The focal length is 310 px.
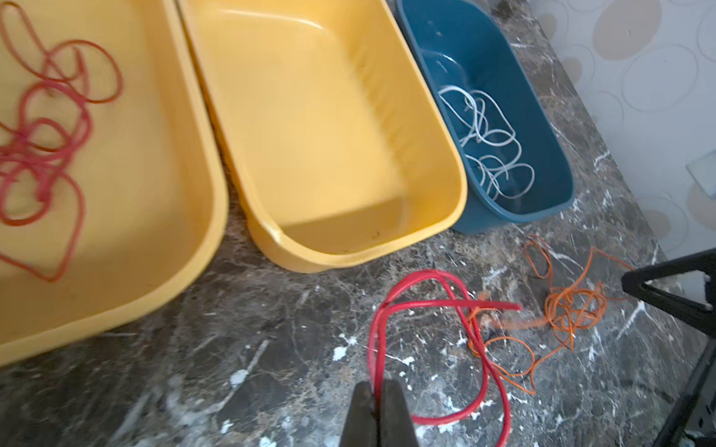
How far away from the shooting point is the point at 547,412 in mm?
273

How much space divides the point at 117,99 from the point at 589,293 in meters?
0.488

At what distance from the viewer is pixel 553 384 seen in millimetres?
288

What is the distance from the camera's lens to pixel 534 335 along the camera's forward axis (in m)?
0.299

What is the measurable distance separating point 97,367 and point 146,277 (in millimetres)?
44

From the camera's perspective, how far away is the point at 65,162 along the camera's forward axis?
0.182 m

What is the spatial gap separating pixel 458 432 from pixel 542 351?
12.9cm

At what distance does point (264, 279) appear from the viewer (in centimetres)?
21.1

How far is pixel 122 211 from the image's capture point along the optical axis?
0.186 m

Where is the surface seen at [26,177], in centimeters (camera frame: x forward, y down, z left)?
(17.3, -2.3, 17.3)

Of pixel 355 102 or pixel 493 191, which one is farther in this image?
pixel 493 191

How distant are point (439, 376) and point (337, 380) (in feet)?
0.279

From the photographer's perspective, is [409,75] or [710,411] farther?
[710,411]

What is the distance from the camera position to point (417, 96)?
25.3 centimetres

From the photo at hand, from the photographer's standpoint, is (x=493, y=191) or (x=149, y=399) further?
(x=493, y=191)

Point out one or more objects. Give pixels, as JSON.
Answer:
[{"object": "thin red looped wire", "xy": [420, 275]}]

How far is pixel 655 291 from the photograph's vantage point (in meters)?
0.265

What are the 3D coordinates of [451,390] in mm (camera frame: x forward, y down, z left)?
(241, 123, -74)
